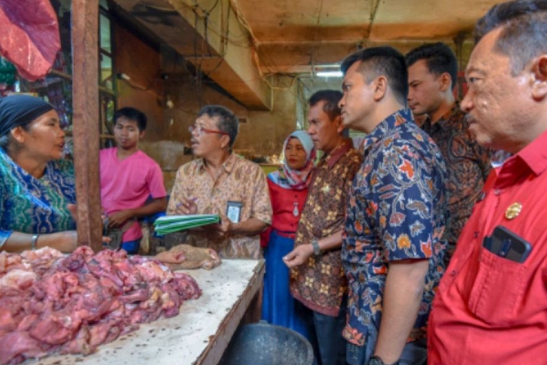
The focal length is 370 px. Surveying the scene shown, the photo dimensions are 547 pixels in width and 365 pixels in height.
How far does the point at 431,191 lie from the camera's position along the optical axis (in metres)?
1.39

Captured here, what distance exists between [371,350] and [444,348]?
55 centimetres

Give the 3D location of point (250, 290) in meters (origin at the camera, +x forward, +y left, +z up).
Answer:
(1.82, 0.11, -0.54)

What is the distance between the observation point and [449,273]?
1126 mm

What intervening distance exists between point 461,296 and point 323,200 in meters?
1.53

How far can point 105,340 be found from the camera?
1234mm

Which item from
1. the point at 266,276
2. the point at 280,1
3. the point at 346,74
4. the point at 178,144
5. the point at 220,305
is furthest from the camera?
the point at 178,144

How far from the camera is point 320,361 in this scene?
8.83ft

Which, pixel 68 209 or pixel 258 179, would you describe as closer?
pixel 68 209

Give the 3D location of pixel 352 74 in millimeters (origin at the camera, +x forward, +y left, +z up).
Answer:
(1733, -379, 512)

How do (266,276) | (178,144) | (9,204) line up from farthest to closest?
(178,144) → (266,276) → (9,204)

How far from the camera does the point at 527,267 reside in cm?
81

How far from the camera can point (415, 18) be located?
6129mm

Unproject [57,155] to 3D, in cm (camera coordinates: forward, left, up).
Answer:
(247, 138, 17)

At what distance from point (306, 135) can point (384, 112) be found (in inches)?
73.3

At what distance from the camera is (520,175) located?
3.20ft

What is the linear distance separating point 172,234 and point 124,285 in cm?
183

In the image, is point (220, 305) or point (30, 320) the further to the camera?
point (220, 305)

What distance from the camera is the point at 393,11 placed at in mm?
5900

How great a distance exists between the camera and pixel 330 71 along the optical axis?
7.76 meters

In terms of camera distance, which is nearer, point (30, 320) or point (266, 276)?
point (30, 320)

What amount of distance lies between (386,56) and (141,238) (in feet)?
9.93

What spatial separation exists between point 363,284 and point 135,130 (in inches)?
121
